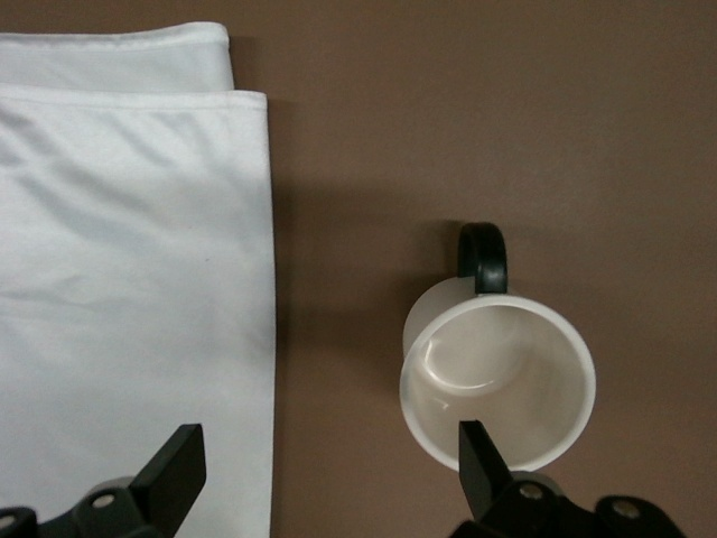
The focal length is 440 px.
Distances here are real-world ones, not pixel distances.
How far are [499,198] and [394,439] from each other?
0.181 meters

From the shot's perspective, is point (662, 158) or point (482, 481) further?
point (662, 158)

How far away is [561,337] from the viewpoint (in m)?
0.217

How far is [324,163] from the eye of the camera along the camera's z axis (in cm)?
28.2

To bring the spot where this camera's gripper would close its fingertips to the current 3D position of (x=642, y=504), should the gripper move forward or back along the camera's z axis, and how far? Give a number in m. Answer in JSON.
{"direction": "back", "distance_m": 0.069}

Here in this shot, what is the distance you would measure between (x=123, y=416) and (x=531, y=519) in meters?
0.313

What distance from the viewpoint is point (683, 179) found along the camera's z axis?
26.8cm

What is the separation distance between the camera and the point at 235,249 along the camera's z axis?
0.291 meters

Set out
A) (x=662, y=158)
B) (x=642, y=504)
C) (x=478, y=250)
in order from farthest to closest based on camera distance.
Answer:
(x=662, y=158) > (x=478, y=250) > (x=642, y=504)

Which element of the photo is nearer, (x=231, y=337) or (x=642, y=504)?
(x=642, y=504)

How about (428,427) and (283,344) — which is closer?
(428,427)

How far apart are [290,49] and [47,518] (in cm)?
39.4

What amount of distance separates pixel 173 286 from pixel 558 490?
267 mm

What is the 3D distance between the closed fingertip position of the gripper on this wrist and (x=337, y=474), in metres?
0.175

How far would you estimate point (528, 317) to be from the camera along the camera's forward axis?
26.4 centimetres

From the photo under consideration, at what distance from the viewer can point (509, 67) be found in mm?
265

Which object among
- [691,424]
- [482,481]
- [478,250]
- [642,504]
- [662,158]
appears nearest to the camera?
[642,504]

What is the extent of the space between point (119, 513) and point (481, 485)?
9.2 cm

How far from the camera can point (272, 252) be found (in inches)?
11.41

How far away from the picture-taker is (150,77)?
27.5 centimetres

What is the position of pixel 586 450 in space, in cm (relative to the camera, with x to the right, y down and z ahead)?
(15.7, 12.5, 29.9)

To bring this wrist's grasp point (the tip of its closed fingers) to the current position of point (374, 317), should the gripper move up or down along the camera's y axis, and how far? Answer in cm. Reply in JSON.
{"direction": "up", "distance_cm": 2.8}

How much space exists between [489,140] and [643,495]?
269 millimetres

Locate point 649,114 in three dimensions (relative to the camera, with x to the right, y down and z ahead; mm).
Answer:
(177, -96, 263)

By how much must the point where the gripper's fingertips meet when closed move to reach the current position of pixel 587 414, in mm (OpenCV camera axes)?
(123, 11, 49)

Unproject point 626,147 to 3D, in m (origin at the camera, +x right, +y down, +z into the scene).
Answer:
(0.165, -0.077, 0.267)

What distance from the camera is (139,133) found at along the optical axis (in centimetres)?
28.2
